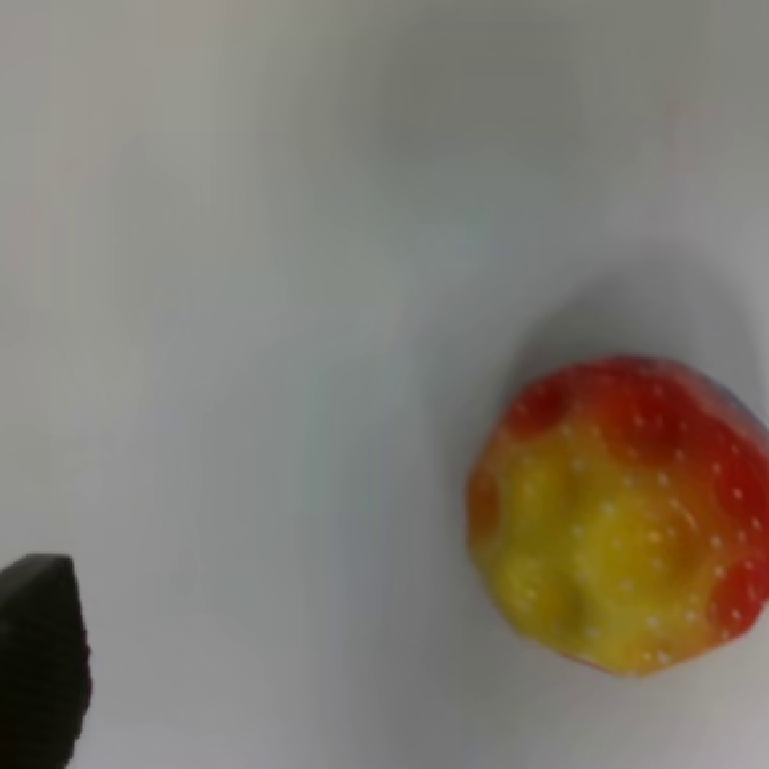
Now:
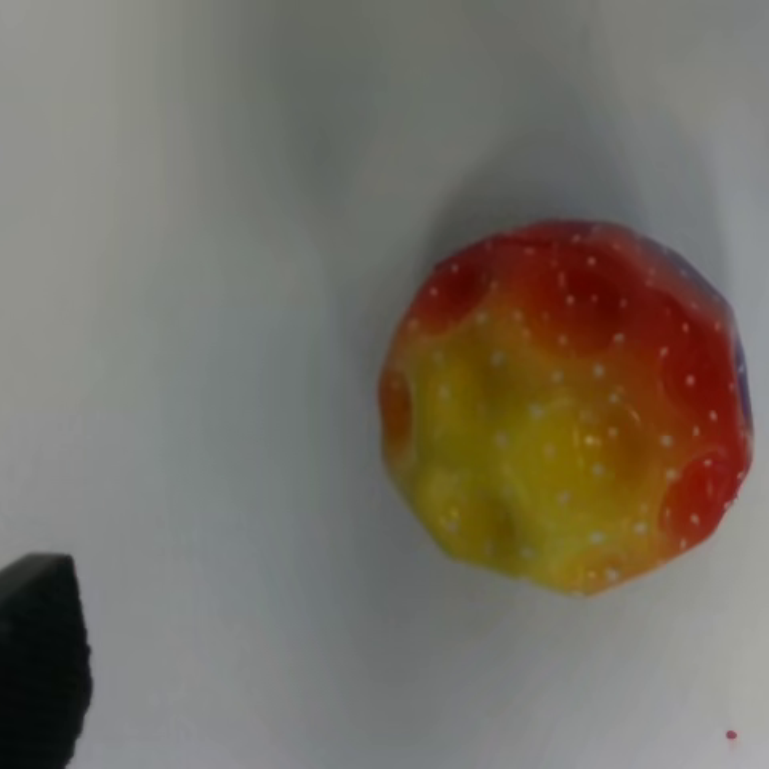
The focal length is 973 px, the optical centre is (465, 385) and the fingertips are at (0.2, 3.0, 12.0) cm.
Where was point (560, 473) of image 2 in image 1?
[625, 563]
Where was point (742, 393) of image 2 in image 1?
out of view
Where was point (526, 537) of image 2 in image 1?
[592, 617]
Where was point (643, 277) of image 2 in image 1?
[699, 406]
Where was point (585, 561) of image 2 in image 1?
[641, 643]
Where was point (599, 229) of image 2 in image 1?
[664, 365]
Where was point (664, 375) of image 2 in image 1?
[716, 487]
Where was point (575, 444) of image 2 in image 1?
[639, 539]
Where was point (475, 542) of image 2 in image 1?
[545, 621]
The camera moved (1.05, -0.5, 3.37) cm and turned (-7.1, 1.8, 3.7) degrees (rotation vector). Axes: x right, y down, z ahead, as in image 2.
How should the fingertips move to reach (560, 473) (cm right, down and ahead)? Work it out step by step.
In image 1: (625, 563)
Lens distortion: small
Corrected for the turn = (625, 563) rotated by (7.1, -1.8, -3.7) degrees = (599, 431)
Parallax in y = 431 - 473 = -42 px
Pixels from centre = 431 - 385 = 46 px
Depth = (focal length * move down - pixels from centre * move ahead) / parallax = (973 * (-0.5) - 46 * 3.37) / (-42) = (-486.5 - 155.02) / (-42) = -641.52 / (-42) = 15.3 cm
Right of the camera = (x - centre x) * depth / focal length = (560 - 465) * 15.3 / 973 = 1.5 cm
Down from the camera = (y - centre y) * depth / focal length = (473 - 385) * 15.3 / 973 = 1.4 cm
From the fingertips = (right, down, depth) - fingertips = (1.5, 1.4, 15.3) - (0.2, 3.0, 12.0) = (1.3, -1.6, 3.3) cm
Would closing now pinch that exact spot? no
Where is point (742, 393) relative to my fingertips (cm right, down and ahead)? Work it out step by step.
In image 1: out of view, so can't triangulate
Depth by eye ~ 16.5 cm
Right of the camera = (x - centre x) * depth / focal length = (742 - 465) * 16.5 / 973 = 4.7 cm
Down from the camera = (y - centre y) * depth / focal length = (393 - 385) * 16.5 / 973 = 0.1 cm
From the fingertips = (right, down, depth) - fingertips = (4.7, 0.1, 16.5) - (0.2, 3.0, 12.0) = (4.5, -2.9, 4.5) cm
Would closing now pinch that exact spot? no
